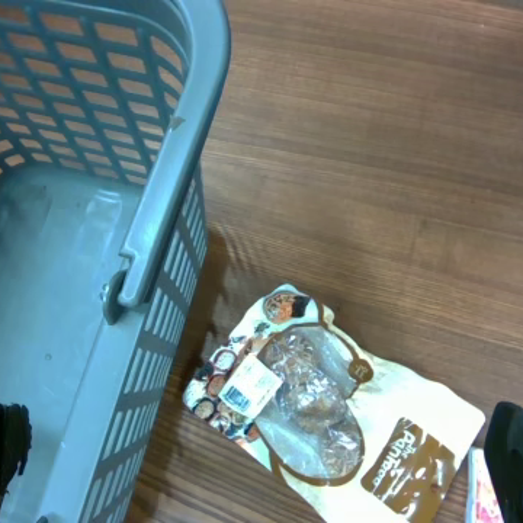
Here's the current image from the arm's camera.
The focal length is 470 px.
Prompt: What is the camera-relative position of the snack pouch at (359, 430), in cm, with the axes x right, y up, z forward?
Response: (9.2, -14.3, 40.1)

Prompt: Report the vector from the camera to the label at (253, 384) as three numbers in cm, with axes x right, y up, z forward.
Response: (0.1, -10.8, 41.9)

